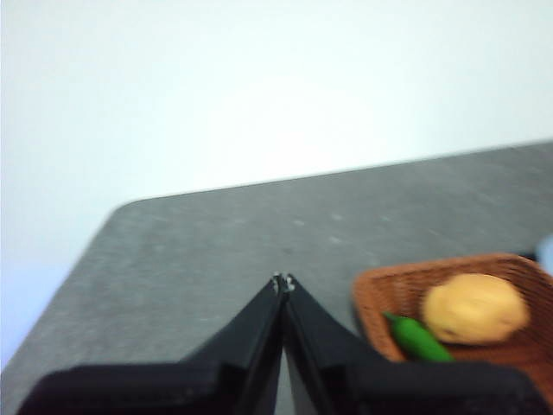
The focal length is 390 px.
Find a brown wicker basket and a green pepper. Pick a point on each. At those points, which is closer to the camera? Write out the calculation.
Brown wicker basket: at (396, 289), depth ≈ 42.0 cm
Green pepper: at (416, 341), depth ≈ 35.8 cm
Comparison: 35.8 < 42.0
Closer: green pepper
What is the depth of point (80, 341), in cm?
46.9
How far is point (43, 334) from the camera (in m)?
0.49
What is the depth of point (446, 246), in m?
0.55
